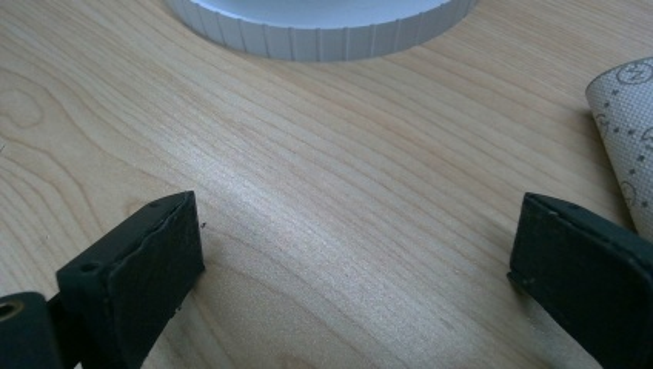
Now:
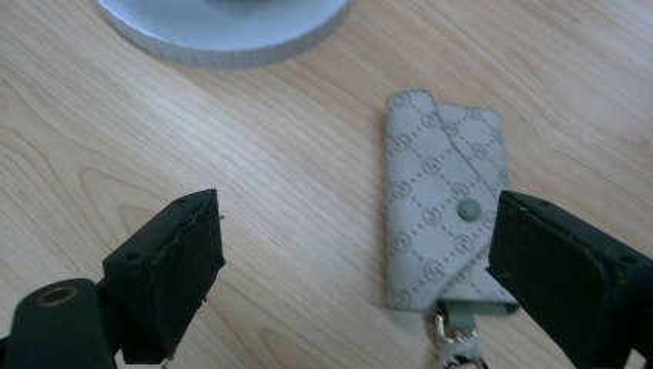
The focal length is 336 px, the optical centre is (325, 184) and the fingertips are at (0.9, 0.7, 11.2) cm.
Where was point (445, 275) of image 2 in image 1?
out of view
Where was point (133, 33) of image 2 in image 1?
[210, 18]
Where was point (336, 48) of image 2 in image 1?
[478, 29]
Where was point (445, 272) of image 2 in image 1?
out of view
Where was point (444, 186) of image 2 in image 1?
out of view
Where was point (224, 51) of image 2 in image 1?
[334, 28]
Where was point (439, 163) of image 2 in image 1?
out of view
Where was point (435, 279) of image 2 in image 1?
out of view
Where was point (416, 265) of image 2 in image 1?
out of view
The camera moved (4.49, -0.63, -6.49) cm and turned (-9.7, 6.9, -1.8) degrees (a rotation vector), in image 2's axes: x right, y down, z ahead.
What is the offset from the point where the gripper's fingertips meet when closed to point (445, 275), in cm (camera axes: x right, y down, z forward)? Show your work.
Match in image 1: out of view, so can't triangulate
Estimated depth ~ 13.9 cm
Right of the camera = (x - centre x) * depth / focal length = (445 - 325) * 13.9 / 336 = 5.0 cm
Down from the camera = (y - centre y) * depth / focal length = (275 - 184) * 13.9 / 336 = 3.8 cm
Offset = (right, down, depth) - fingertips = (5.0, 3.8, 13.9) - (0.9, 0.7, 11.2) = (4.1, 3.1, 2.7) cm
Would the fingertips close on that exact spot? no
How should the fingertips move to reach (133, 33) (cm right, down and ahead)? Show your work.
Match in image 1: (210, 18)
Lens distortion: small
Corrected for the turn = (210, 18) rotated by (9.7, -6.9, 1.8) degrees = (154, -77)
Parallax in y = -77 - 33 = -110 px
Pixels from centre = -77 - 184 = -261 px
Depth = (focal length * move down - pixels from centre * move ahead) / parallax = (336 * (-0.63) - (-261) * (-6.49)) / (-110) = (-211.68 - 1693.89) / (-110) = -1905.57 / (-110) = 17.3 cm
Right of the camera ~ -10.0 cm
Down from the camera ~ -7.9 cm
Offset = (right, down, depth) - fingertips = (-10.0, -7.9, 17.3) - (0.9, 0.7, 11.2) = (-10.9, -8.6, 6.1) cm
Would the fingertips close on that exact spot? no
